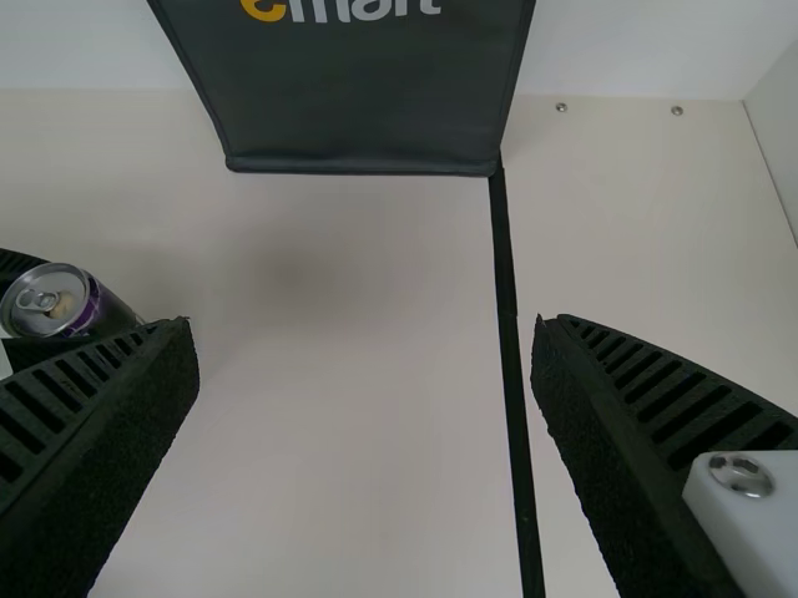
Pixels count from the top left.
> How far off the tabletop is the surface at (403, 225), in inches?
0.0
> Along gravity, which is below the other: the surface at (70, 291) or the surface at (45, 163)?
surface at (45, 163)
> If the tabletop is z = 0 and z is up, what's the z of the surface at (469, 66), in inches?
5.2
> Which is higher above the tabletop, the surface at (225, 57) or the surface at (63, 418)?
surface at (63, 418)
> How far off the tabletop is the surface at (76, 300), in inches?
5.7
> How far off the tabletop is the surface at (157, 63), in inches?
1.4
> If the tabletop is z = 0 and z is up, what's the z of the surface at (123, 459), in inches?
13.5
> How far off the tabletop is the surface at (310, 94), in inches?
4.0
